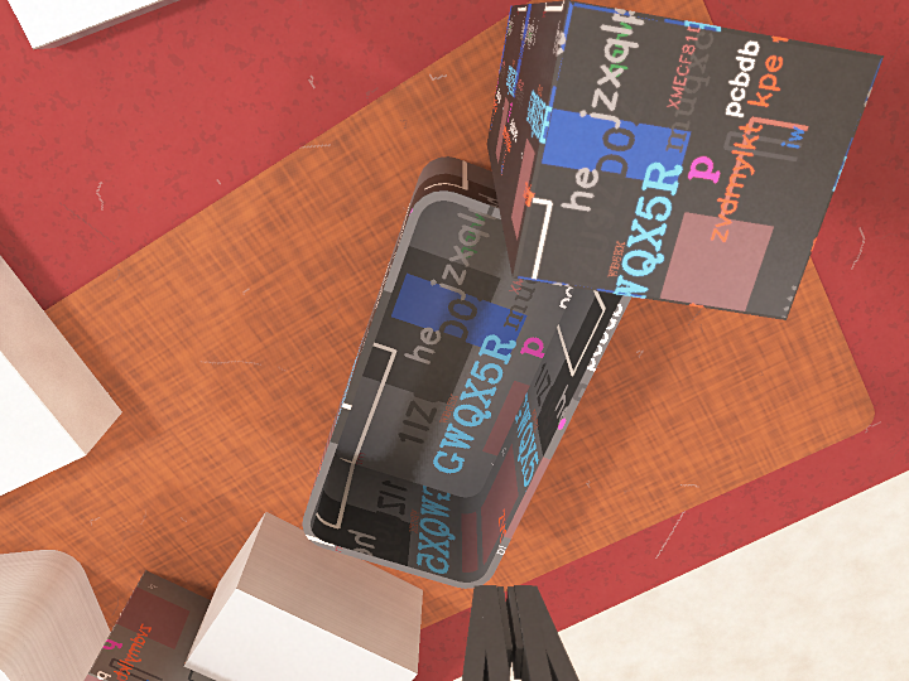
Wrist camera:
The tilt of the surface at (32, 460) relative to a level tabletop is 0 deg.
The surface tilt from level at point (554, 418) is 89 deg.
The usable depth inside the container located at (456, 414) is 2.3 in.
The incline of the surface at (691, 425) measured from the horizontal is 0 deg.
